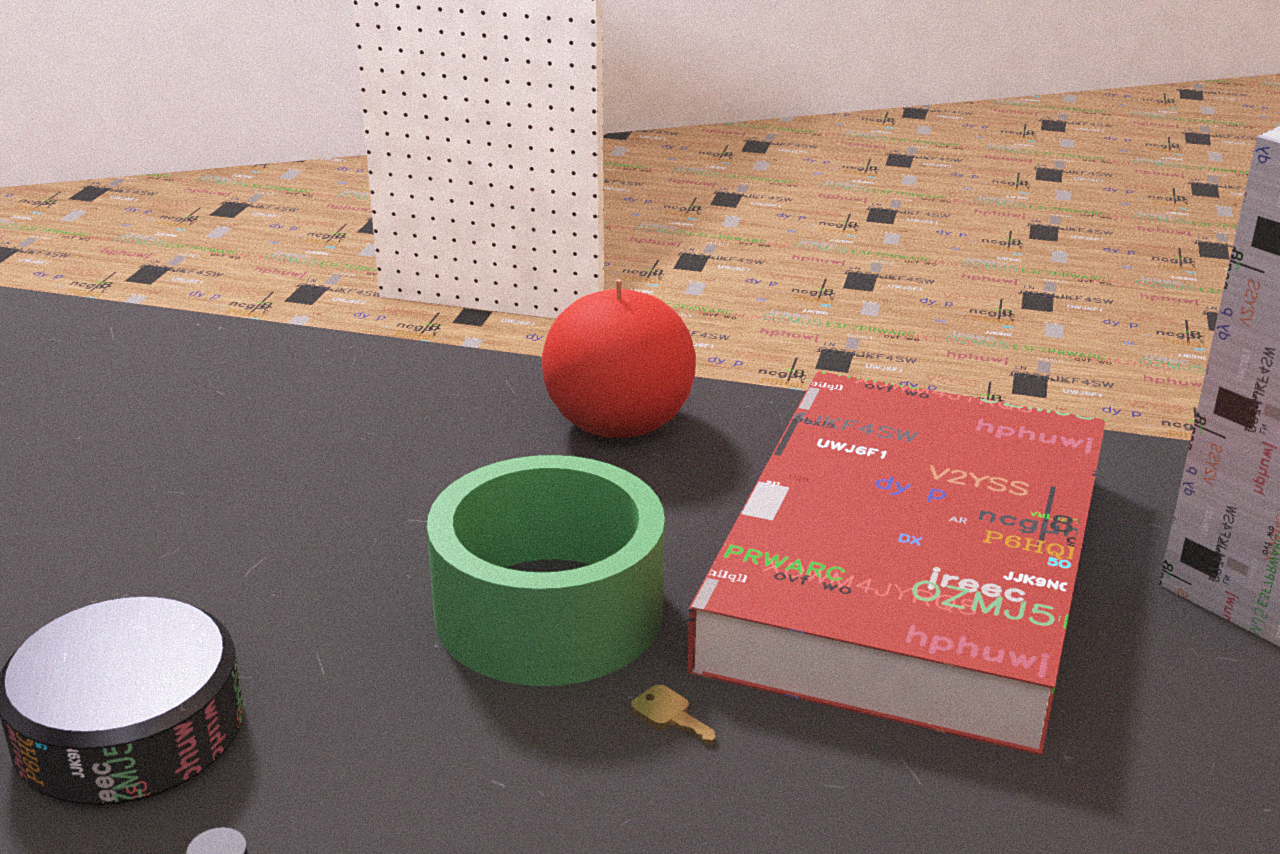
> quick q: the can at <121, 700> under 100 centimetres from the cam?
Yes.
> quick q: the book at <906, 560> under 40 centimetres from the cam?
No.
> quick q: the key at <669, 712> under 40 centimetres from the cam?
No.
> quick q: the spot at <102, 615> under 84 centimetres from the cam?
Yes.
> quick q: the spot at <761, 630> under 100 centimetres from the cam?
Yes.
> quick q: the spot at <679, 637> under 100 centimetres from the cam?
Yes.
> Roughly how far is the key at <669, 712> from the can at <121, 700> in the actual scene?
A straight line from the key at <669, 712> to the can at <121, 700> would be 20.1 centimetres long.
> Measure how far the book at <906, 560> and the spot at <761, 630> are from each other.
The segment joining the book at <906, 560> and the spot at <761, 630> has a length of 7.3 centimetres.
